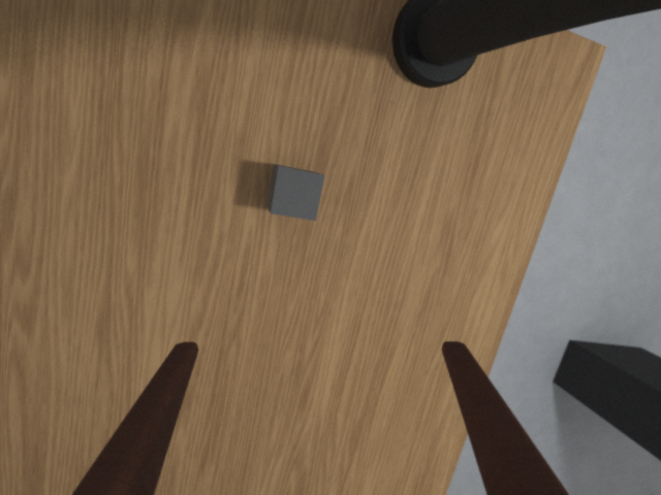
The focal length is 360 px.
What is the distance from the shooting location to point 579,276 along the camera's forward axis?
5.819 ft

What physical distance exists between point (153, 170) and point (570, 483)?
9.364 feet

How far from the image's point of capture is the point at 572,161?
1586mm

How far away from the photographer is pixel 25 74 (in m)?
0.294

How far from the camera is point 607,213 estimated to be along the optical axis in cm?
171.5

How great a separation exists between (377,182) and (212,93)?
188 millimetres

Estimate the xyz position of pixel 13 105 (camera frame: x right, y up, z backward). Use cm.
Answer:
(-26.7, 11.9, -29.8)

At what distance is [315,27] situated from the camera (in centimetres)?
34.3

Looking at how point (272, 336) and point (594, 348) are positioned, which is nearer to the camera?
point (272, 336)

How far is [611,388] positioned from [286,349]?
185.5 cm

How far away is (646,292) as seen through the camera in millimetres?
1921

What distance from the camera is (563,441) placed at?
207.2 centimetres

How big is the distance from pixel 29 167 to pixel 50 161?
0.058 ft

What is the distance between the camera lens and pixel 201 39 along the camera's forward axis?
0.321 m

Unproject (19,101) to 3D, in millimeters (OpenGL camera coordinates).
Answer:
(-262, 122, -298)

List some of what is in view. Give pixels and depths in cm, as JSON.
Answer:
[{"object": "block", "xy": [294, 192], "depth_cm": 33.4}]

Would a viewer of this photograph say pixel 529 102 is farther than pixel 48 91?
Yes

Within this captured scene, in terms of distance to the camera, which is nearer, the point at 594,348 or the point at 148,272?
the point at 148,272
